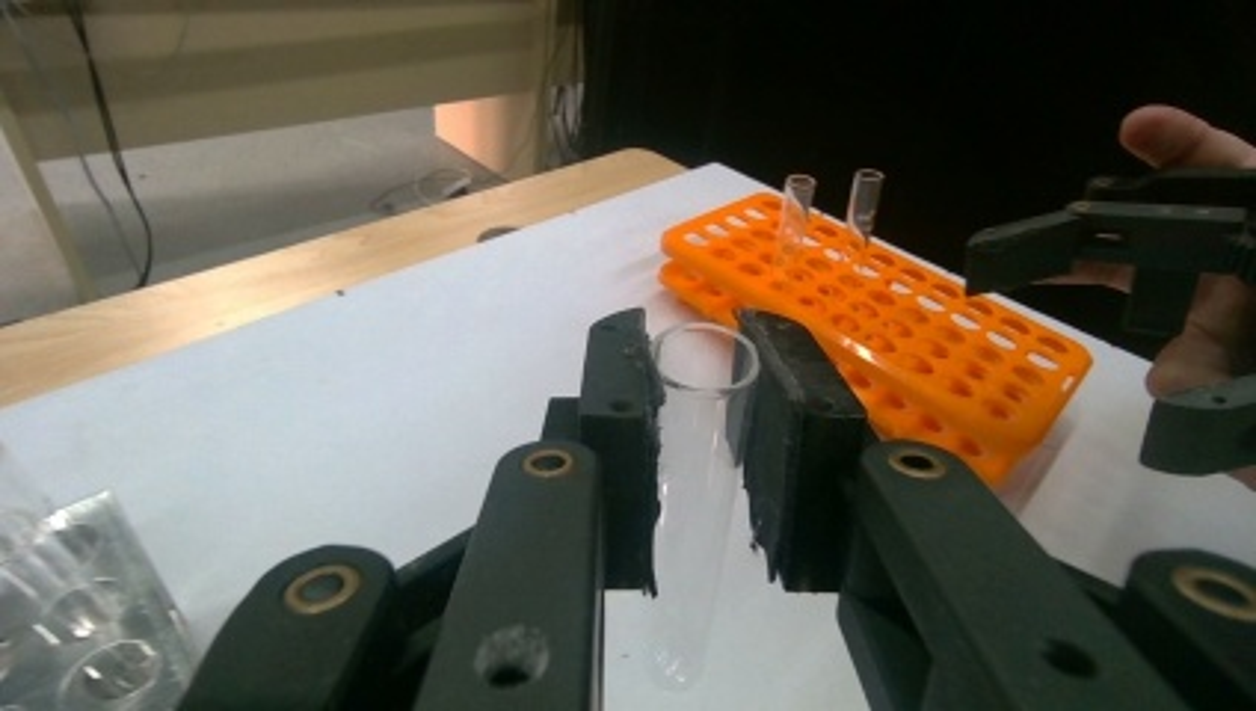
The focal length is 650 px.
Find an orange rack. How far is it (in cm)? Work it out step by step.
Position in the image: (961, 374)
Opposite edges: (673, 228), (1048, 425)
Size in the image = √((1048 − 673)² + (425 − 228)²) = 424 px
True size ≈ 24.1 cm
Distance = focal length × true size ÷ size in the image = 650 × 24.1 ÷ 424 = 36.9 cm
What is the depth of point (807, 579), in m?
0.085
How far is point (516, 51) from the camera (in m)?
1.728
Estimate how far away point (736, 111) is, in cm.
134.7
